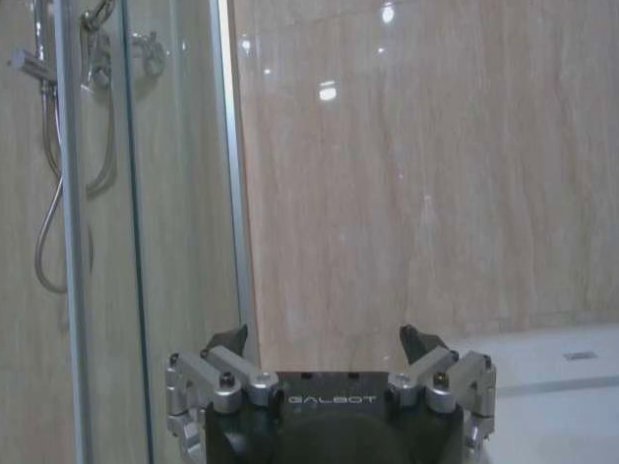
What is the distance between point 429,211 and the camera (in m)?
0.79

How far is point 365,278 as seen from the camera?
0.80 m

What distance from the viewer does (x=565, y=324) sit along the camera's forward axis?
0.74 m

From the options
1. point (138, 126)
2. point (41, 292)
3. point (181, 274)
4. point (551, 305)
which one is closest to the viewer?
point (138, 126)

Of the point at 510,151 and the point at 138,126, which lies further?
the point at 510,151

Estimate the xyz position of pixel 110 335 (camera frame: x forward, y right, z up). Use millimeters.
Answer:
(380, -235, -92)

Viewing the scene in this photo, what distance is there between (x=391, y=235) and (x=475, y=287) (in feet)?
0.72

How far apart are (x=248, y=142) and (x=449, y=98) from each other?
0.52m

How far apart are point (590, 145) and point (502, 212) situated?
0.749 feet

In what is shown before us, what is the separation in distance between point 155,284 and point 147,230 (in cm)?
6.3

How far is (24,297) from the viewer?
91.5 centimetres

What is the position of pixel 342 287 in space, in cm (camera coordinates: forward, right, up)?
(80.0, 8.1, -10.3)

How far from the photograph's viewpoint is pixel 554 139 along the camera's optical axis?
2.493 feet

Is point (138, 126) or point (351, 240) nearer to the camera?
point (138, 126)

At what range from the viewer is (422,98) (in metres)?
0.81

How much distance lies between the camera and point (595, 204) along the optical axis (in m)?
0.74

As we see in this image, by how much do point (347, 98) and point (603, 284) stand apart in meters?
0.68

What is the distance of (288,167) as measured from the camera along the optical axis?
32.93 inches

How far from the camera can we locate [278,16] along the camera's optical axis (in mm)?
866

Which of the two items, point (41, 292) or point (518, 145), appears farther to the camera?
point (41, 292)

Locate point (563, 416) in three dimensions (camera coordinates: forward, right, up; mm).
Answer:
(406, 323, -176)

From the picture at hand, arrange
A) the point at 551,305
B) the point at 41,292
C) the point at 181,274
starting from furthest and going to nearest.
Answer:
the point at 41,292, the point at 551,305, the point at 181,274

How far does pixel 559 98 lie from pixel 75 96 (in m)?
0.96
